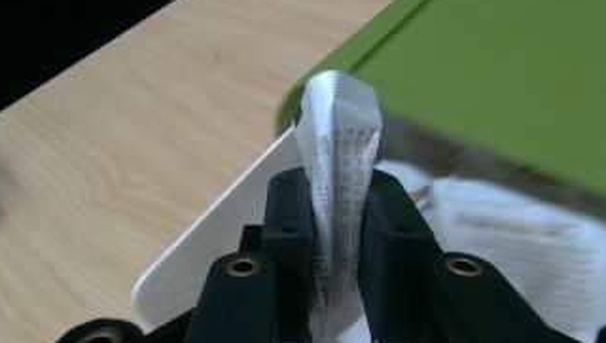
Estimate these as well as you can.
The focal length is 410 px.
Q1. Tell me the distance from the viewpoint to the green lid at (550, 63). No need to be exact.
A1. 15 cm

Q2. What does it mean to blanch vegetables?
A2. Boil briefly, then cool quickly

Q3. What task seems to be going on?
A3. A gripper is moving a printed packet at an open container.

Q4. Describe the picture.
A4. A black gripper pinches a white printed packet above a white container with a green lid partly over it, on a light wood-look surface.

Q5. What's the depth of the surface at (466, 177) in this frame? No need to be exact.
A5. 15 cm

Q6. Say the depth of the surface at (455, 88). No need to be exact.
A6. 14 cm

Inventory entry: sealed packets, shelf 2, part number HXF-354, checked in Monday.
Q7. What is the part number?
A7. The part number is HXF-354.

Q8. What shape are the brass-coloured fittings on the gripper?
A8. Small round rings

